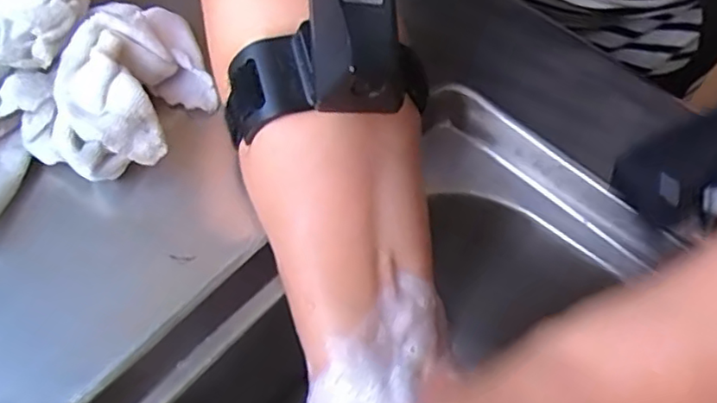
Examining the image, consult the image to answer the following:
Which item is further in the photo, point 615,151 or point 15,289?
point 615,151

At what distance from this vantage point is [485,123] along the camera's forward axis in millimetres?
339

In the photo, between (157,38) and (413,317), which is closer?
(413,317)

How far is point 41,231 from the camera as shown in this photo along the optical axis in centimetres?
28.3

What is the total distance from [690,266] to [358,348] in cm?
11.5

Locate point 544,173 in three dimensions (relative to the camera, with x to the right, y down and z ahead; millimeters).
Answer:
(98, -14, 332)

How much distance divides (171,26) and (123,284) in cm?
13.5

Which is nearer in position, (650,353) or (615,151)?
(650,353)

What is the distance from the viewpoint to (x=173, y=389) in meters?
0.267

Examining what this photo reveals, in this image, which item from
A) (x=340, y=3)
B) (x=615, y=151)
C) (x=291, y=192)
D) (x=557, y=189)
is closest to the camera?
(x=340, y=3)

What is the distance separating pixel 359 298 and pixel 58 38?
0.623 feet

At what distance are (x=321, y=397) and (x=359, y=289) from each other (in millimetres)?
42

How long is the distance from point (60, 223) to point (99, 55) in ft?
0.273

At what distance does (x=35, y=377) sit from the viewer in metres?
0.245

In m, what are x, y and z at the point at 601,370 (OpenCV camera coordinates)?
(0.077, 0.054, 0.196)

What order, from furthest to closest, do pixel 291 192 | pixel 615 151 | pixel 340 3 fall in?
pixel 615 151, pixel 291 192, pixel 340 3

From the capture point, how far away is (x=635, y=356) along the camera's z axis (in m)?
0.195

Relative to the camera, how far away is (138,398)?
0.856 ft

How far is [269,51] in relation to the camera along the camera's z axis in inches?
9.97

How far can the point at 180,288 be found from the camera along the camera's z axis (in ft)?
0.920

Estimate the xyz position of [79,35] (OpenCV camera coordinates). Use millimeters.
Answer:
(-133, -79, 283)

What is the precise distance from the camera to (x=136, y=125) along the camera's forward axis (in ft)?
0.878

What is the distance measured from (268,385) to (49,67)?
241 mm
